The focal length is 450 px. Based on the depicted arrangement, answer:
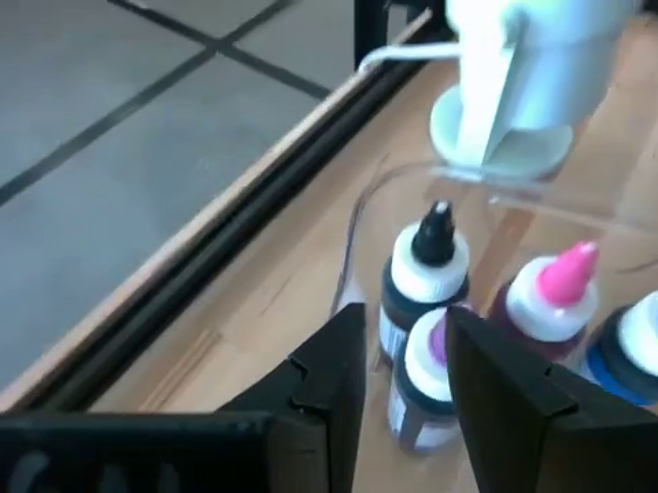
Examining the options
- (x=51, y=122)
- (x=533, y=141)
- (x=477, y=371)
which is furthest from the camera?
(x=51, y=122)

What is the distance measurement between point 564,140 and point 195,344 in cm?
28.4

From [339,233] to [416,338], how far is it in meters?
0.155

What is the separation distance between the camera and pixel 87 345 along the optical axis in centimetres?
24.2

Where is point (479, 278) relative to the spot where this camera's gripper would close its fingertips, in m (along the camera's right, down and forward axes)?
(0.070, 0.000, 0.154)

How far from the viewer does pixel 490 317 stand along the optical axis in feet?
0.536

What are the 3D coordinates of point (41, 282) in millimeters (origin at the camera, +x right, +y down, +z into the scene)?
(-789, 101, 1302)

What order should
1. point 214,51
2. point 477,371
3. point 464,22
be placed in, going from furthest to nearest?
point 214,51 → point 464,22 → point 477,371

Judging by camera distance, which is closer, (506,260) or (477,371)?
(477,371)

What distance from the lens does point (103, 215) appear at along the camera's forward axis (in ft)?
4.676

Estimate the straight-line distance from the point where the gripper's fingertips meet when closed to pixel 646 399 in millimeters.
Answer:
105

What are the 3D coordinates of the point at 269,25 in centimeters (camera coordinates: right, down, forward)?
(-25.8, -97.5, 199.0)

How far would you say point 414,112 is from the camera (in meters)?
0.347

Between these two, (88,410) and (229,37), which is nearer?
(88,410)

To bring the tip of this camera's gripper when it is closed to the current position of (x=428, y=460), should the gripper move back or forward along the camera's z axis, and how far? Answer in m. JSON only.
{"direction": "forward", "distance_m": 0.101}

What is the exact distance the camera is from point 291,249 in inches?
11.26

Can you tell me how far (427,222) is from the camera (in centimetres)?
14.6

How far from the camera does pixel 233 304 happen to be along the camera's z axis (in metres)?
0.267

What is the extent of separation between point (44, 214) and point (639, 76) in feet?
5.169

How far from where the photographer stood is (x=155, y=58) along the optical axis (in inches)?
74.66

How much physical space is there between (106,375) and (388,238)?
0.176 metres

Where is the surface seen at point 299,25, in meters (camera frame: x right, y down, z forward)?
(-0.125, -0.974, 1.977)

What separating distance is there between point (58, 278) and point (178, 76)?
3.062 ft

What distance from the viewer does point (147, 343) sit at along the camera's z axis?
256 mm

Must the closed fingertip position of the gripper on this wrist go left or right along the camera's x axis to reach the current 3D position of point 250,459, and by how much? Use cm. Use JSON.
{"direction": "left", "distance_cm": 2.7}

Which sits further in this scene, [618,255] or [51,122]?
[51,122]

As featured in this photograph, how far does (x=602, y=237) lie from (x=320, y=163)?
19.6cm
